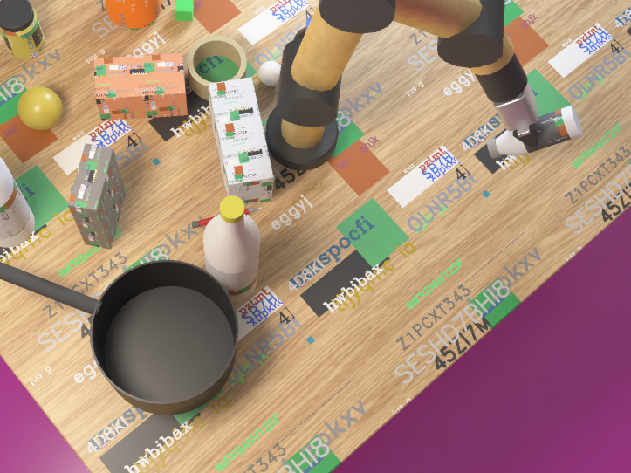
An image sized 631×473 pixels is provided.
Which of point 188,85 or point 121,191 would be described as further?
point 188,85

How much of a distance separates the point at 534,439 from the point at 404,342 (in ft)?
2.574

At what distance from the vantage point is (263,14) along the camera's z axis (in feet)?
5.241

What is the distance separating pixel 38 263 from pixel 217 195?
288 millimetres

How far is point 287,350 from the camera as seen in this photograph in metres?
1.412

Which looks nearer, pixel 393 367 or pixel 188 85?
pixel 393 367

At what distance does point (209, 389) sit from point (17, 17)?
64.3cm

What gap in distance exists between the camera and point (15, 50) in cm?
150.0

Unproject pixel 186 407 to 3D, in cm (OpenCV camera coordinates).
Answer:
(-17.9, 23.6, 132.2)

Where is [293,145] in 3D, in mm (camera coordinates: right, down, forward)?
(-34, -142, 1479)

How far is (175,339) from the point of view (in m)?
1.400

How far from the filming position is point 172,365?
138.6 centimetres

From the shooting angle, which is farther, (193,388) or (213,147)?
(213,147)

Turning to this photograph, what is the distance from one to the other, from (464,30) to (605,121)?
0.462 m

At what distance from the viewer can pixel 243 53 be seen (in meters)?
1.515

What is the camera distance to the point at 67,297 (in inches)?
50.67

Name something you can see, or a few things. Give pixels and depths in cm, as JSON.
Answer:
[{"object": "block", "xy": [183, 9], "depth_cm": 155.5}, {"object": "bottle", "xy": [233, 249], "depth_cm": 123.1}, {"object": "box", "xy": [97, 195], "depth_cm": 129.1}]

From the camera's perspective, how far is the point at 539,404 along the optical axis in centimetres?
210.4
